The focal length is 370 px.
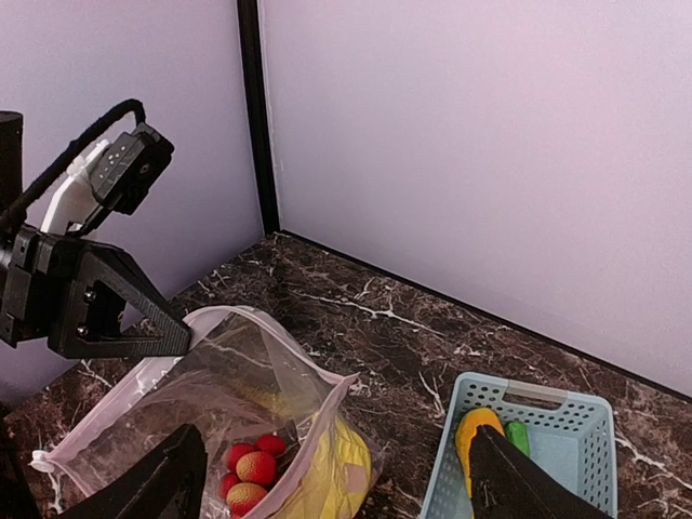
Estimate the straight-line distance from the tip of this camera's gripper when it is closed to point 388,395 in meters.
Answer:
0.42

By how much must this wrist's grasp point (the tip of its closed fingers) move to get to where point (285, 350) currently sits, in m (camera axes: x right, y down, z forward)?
(-0.028, -0.002, 0.107)

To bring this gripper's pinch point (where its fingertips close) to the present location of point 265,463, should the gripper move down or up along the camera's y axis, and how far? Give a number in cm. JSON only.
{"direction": "down", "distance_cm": 14.8}

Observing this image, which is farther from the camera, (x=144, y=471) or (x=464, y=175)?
(x=464, y=175)

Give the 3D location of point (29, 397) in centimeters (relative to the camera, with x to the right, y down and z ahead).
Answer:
(-56.4, 25.2, 48.7)

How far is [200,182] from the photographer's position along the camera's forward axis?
2.308ft

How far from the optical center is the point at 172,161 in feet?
2.08

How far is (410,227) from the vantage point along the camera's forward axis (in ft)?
2.18

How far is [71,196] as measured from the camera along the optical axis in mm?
179

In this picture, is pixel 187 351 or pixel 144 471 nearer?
pixel 144 471

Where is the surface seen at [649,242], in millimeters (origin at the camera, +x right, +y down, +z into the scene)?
(447, -25, 397)

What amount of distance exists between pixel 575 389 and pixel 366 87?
1.950 feet

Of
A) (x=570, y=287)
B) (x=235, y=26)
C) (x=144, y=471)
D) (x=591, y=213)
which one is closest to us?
(x=144, y=471)

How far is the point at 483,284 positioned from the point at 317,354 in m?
0.31

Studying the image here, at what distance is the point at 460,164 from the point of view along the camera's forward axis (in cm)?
54.4

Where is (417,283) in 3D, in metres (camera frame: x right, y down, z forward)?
(0.154, 0.045, 0.686)

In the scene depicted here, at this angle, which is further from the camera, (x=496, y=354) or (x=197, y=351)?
(x=496, y=354)

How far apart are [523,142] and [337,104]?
1.087 ft

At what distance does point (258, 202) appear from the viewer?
86.2 centimetres

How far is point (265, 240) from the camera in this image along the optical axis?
82.3 cm

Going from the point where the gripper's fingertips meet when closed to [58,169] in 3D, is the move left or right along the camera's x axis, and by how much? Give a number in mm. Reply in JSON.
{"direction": "left", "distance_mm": 121}

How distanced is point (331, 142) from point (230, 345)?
0.55 meters

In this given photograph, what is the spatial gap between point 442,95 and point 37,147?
0.62m

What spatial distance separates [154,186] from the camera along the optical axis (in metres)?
0.62

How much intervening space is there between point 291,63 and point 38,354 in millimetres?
718

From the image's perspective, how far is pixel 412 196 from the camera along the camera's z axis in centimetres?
62.8

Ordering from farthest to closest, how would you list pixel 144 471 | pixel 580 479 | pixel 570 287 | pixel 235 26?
1. pixel 235 26
2. pixel 570 287
3. pixel 580 479
4. pixel 144 471
